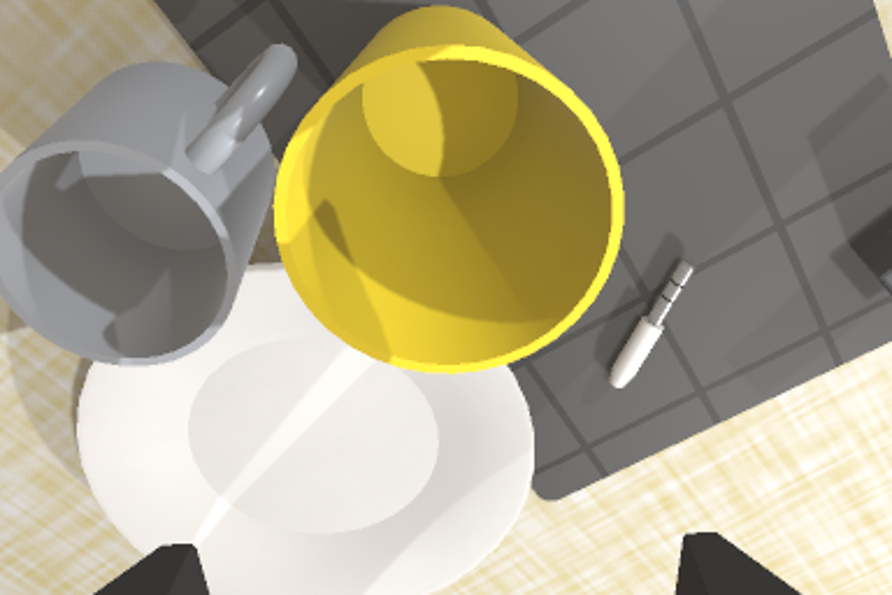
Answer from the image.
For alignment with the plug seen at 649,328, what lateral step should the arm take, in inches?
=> 3.1 inches right.
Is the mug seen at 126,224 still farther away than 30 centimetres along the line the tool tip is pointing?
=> No.
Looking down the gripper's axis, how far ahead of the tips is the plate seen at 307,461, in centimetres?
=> 22.7 centimetres.
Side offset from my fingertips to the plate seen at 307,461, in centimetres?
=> 7.1 centimetres left.
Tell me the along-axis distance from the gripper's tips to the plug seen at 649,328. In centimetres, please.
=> 22.7 centimetres.
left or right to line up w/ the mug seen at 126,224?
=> Left.
